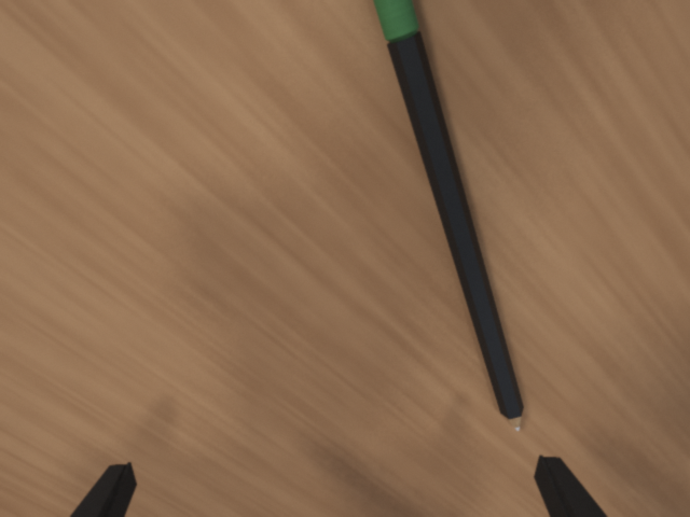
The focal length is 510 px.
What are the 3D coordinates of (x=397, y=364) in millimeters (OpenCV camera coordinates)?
(17, 34, 165)

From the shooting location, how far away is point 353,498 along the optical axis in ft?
0.648

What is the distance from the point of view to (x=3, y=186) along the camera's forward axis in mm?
135

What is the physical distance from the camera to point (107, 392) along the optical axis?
17.0 centimetres

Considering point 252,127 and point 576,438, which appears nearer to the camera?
point 252,127

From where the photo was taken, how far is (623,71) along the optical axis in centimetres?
12.2

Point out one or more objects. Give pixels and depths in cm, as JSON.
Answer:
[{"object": "pencil", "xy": [449, 195], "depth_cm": 12.9}]

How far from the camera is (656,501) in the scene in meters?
0.200

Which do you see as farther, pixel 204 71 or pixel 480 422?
pixel 480 422

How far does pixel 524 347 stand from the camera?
162 millimetres

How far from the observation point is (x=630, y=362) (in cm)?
16.6

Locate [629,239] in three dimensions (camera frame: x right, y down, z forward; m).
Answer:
(0.080, -0.005, 0.144)

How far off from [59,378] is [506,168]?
0.499 feet

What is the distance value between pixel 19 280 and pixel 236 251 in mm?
64

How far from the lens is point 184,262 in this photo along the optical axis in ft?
0.480

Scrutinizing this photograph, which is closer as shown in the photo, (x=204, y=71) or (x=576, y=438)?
(x=204, y=71)

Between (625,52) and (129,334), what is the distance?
15.5cm
